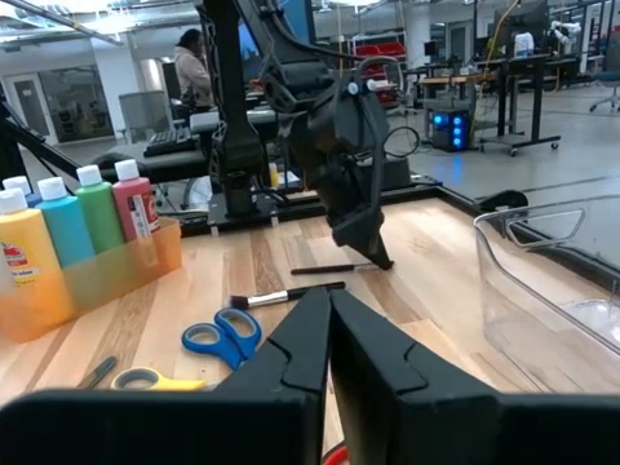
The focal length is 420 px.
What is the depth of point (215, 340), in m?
0.428
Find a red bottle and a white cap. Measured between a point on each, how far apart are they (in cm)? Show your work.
Red bottle: pixel (132, 189), depth ≈ 54.7 cm
White cap: pixel (52, 186), depth ≈ 50.3 cm
Gap across the image ≈ 8.1 cm
Depth gap = 54.7 - 50.3 = 4.4 cm
Straight-line distance = √(gap across the image² + depth gap²) = √(8.1² + 4.4²) = 9.2 cm
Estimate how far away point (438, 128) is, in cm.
497.1
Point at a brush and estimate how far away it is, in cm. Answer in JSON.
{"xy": [244, 302], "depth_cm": 48.0}
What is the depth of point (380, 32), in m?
4.888
